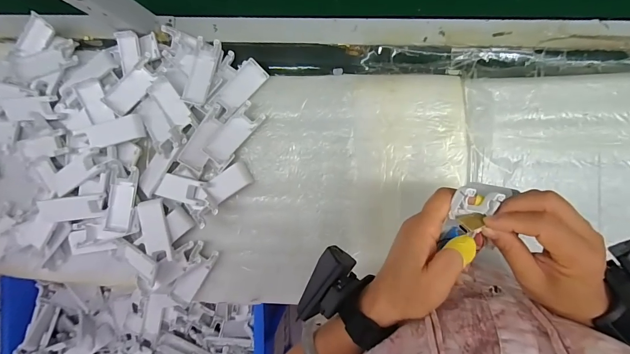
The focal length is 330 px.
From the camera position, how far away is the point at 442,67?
485 millimetres

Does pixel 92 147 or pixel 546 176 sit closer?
pixel 546 176

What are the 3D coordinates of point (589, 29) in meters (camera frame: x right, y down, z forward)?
(0.394, -0.211, 0.447)

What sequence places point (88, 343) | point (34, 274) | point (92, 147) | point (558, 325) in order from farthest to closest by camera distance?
point (88, 343) → point (34, 274) → point (92, 147) → point (558, 325)

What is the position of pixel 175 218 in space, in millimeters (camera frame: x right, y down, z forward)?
(-219, 64, 539)

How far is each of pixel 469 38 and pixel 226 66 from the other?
14.70 inches

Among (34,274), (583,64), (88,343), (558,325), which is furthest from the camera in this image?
(88,343)

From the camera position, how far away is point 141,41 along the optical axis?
531mm

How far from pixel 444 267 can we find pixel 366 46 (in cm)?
36.7

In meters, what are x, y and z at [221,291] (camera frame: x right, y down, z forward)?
(-0.147, 0.182, 0.541)

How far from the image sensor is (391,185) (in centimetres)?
48.9

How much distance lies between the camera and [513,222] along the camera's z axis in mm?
256

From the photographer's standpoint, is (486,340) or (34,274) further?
(34,274)

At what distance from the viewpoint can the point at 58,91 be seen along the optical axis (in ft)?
1.829

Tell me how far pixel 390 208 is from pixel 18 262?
24.56 inches

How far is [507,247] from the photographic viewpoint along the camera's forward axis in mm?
273

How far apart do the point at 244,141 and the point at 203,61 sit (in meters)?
0.139

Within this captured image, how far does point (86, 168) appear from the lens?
519 millimetres

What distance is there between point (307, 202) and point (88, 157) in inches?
13.37

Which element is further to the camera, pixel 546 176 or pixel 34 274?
pixel 34 274

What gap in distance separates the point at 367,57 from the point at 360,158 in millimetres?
157

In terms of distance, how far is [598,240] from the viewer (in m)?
0.243

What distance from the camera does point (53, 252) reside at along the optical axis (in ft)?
1.861
